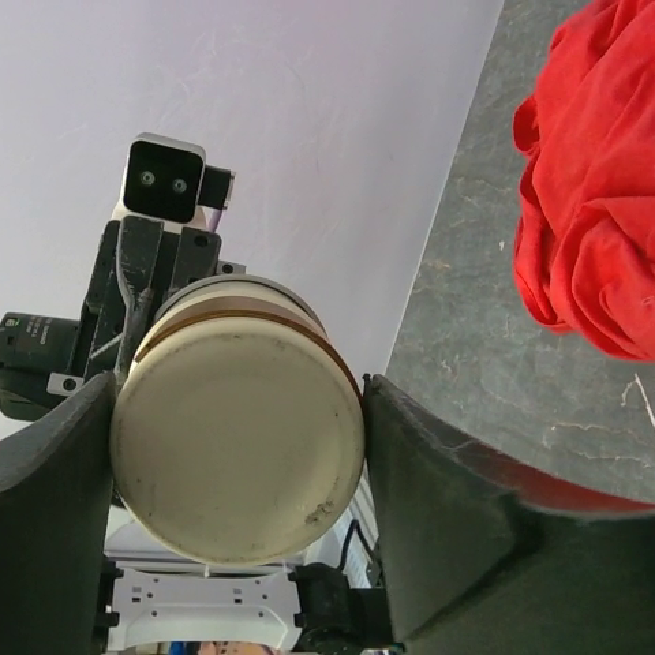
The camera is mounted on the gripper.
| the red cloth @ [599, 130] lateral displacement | right 0.257 m |
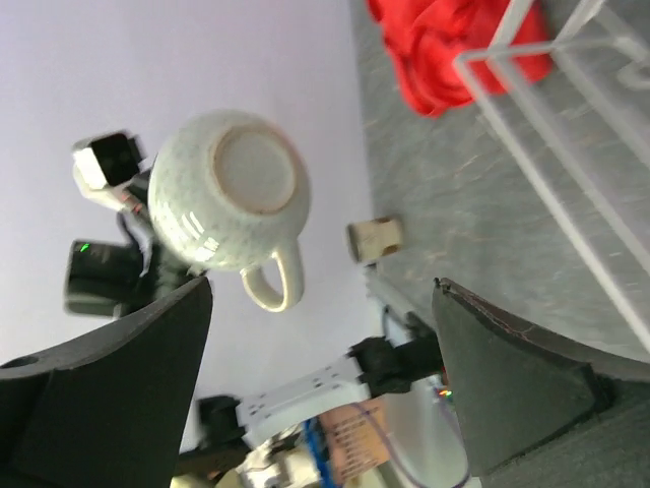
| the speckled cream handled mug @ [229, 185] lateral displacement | left 0.049 m |
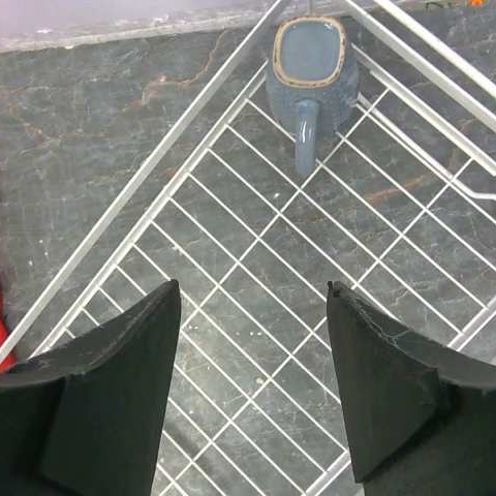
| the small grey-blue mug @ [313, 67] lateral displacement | right 0.036 m |
